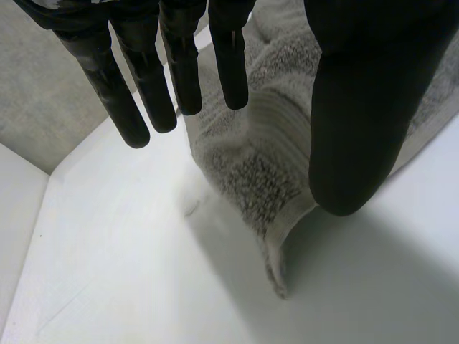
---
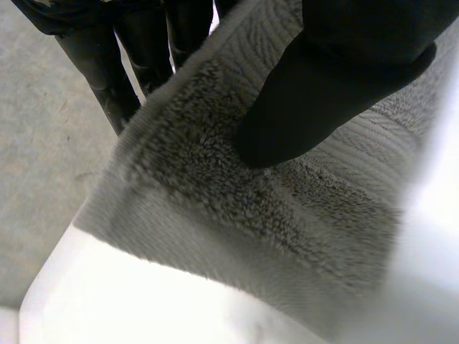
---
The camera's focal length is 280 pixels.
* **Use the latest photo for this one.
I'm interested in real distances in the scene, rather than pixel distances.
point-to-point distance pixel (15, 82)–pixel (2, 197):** 23cm
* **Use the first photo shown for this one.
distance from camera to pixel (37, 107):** 64cm
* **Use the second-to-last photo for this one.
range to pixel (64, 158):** 69cm
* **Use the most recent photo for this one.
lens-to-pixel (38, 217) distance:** 59cm
